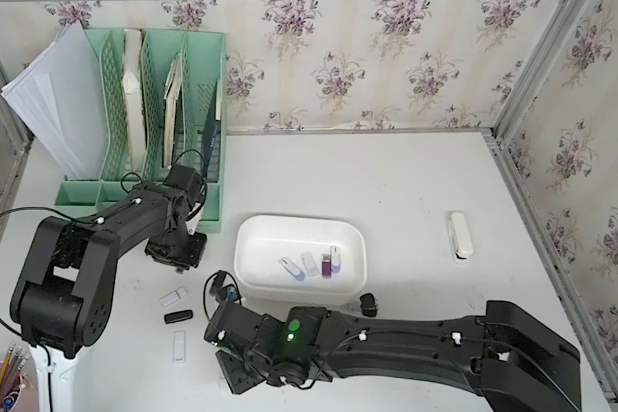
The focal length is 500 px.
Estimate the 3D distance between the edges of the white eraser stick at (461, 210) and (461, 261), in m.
0.111
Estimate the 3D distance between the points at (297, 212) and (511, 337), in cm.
58.0
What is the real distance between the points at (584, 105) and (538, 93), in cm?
16.1
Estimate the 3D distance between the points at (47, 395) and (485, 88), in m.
1.111
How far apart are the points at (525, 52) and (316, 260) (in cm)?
65.4
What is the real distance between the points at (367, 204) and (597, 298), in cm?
46.7
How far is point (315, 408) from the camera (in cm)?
83.4
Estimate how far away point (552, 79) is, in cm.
110.5
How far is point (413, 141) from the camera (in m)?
1.245
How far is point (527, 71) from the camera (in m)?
1.138
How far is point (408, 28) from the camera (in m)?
1.082
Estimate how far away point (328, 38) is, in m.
1.098
